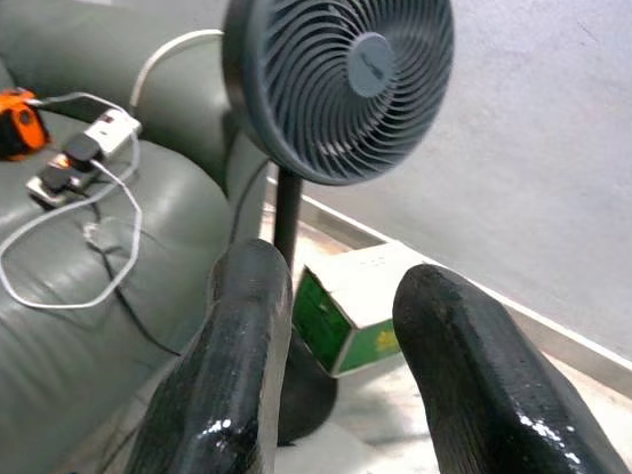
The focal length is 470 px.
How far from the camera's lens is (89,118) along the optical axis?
853 mm

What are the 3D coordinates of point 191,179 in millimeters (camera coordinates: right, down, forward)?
(-194, -88, 726)

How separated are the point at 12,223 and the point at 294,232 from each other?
40.5 cm

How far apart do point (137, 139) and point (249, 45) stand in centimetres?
44.8

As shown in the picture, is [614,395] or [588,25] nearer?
[588,25]

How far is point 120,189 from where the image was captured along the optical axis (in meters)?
0.686

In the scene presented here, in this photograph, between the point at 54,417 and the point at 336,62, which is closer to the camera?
the point at 336,62

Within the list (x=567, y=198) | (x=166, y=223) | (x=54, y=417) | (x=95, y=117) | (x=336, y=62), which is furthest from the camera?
(x=567, y=198)

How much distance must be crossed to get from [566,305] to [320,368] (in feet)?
1.996

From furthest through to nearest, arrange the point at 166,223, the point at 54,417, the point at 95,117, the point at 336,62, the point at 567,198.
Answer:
the point at 567,198, the point at 95,117, the point at 166,223, the point at 54,417, the point at 336,62

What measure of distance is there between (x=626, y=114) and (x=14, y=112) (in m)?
1.070

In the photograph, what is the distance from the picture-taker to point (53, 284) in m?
0.558

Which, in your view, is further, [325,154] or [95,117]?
[95,117]

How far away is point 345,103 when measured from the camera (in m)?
0.491

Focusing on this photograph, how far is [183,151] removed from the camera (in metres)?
0.759

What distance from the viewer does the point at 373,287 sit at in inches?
39.12

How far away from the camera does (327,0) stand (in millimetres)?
436

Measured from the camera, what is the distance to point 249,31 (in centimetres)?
41.3

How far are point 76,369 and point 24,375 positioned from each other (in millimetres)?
60

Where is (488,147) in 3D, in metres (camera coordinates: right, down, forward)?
(0.383, -0.197, 1.035)

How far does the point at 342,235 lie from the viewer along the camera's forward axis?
1357 millimetres

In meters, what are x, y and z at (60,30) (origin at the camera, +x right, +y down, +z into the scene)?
(-0.482, -0.389, 0.880)

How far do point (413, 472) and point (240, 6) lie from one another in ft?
2.812
